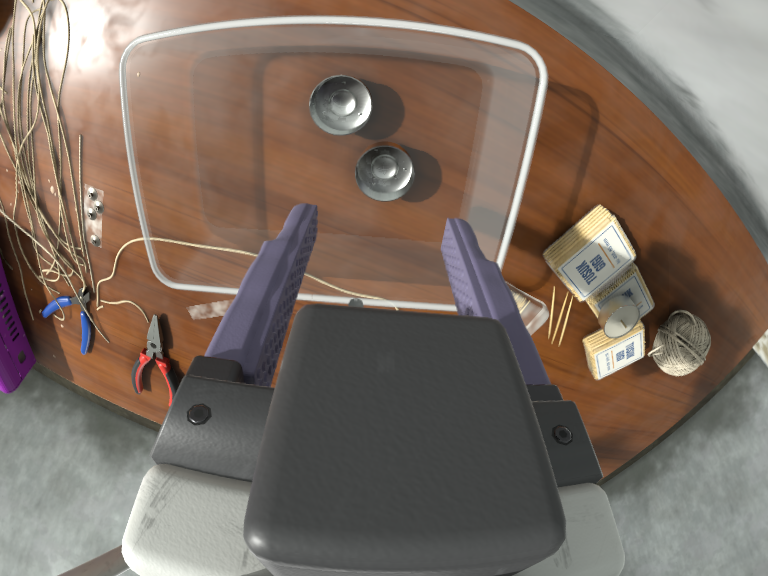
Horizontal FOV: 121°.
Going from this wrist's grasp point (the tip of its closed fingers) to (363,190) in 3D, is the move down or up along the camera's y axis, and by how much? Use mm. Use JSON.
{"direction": "up", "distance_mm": 35}

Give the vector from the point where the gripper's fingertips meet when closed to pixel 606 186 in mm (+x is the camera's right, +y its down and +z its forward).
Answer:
(177, -51, 75)

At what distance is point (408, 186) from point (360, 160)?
0.037 meters

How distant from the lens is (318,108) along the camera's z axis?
211 mm

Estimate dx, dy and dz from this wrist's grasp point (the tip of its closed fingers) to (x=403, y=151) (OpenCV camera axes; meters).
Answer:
(0.013, -0.056, 0.049)

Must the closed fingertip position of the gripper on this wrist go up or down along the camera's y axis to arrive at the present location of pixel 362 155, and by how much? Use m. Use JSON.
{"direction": "up", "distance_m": 0.054}

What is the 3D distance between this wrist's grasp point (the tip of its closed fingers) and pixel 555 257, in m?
0.163

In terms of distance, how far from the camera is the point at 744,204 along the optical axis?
27.0 cm

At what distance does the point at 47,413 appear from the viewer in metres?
1.474

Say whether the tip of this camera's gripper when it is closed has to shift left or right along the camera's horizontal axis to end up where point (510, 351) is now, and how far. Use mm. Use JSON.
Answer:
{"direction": "right", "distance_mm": 19}

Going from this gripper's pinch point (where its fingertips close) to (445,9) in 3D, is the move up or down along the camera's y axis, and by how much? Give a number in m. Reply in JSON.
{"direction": "up", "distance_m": 0.144}

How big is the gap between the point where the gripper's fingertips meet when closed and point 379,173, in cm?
8.7

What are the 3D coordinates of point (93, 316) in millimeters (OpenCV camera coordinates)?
(-332, 33, 321)

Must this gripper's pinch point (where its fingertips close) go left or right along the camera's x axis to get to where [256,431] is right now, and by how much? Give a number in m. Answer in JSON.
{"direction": "left", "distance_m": 0.020}

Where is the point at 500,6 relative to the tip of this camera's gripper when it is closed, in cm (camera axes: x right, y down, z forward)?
(7.5, -14.9, 0.6)

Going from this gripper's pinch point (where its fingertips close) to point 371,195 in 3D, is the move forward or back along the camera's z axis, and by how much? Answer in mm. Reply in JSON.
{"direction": "forward", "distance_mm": 69}

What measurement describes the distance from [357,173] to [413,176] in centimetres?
3.8

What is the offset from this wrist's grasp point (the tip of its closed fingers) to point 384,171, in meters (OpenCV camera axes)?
(0.002, -0.050, 0.071)

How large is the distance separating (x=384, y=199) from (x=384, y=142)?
3.8 cm

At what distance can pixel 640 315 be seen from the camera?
284 mm
